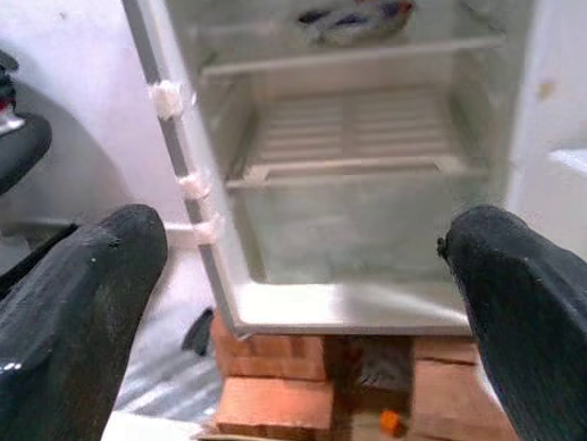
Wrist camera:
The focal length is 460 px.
Prompt: what depth is the ribbed shelf at 357,139 at
Response: 69.1 cm.

Prompt: Can you tell me which is farther away, pixel 130,404 or pixel 474,5?
Response: Pixel 130,404.

Prompt: From the camera, how far is pixel 170,416?
Response: 89.4 cm.

Prompt: Along the viewing direction, how far away is pixel 407,293?
Response: 75.3 cm.

Prompt: Let me know whether pixel 468,138 is farther from the camera than 82 cm.
Response: Nope.

